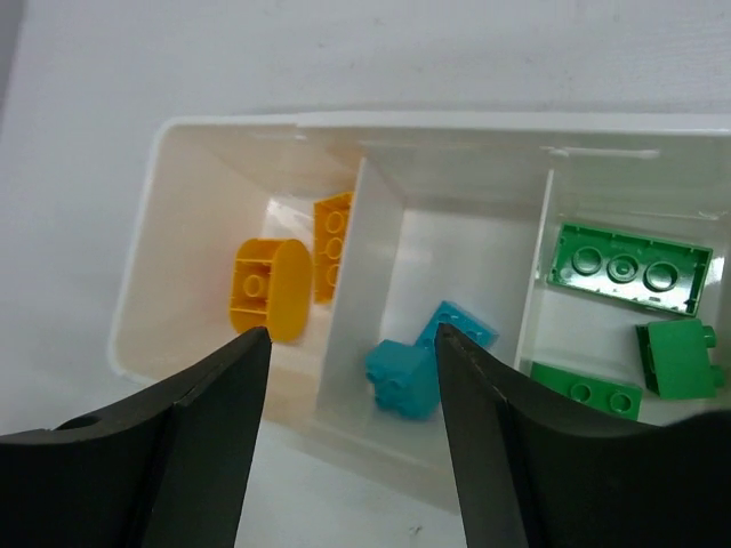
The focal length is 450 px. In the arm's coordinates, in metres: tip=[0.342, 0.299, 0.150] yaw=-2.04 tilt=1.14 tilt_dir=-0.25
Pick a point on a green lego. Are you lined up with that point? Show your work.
Green lego: at (674, 347)
Spot straight below the gripper: (450, 351)
Error right in the picture ≈ 0.102 m
Error up in the picture ≈ -0.004 m
Picture right, in the arm's axes = (cos(yaw), sin(yaw)) = (cos(-2.04), sin(-2.04)) = (-0.452, -0.892)
Picture up, in the arm's axes = (-sin(yaw), cos(yaw)) = (0.892, -0.452)
Move = error right · picture right + error up · picture up = 0.102 · (-0.452, -0.892) + (-0.004) · (0.892, -0.452) = (-0.050, -0.089) m
Target = tip + move = (0.342, 0.299) + (-0.050, -0.089) = (0.292, 0.210) m
Length of the move = √((-0.050)² + (-0.089)²) = 0.102 m
Lined up (within 0.02 m)? 0.102 ≥ 0.02, so no
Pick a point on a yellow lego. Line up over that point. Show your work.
Yellow lego: at (272, 268)
Spot straight below the gripper: (450, 351)
Error right in the picture ≈ -0.088 m
Error up in the picture ≈ 0.047 m
Picture right, in the arm's axes = (cos(yaw), sin(yaw)) = (cos(-2.04), sin(-2.04)) = (-0.452, -0.892)
Picture up, in the arm's axes = (-sin(yaw), cos(yaw)) = (0.892, -0.452)
Move = error right · picture right + error up · picture up = -0.088 · (-0.452, -0.892) + 0.047 · (0.892, -0.452) = (0.082, 0.057) m
Target = tip + move = (0.342, 0.299) + (0.082, 0.057) = (0.424, 0.356) m
Length of the move = √(0.082² + 0.057²) = 0.100 m
Lined up to begin with (within 0.02 m)? 0.100 ≥ 0.02, so no
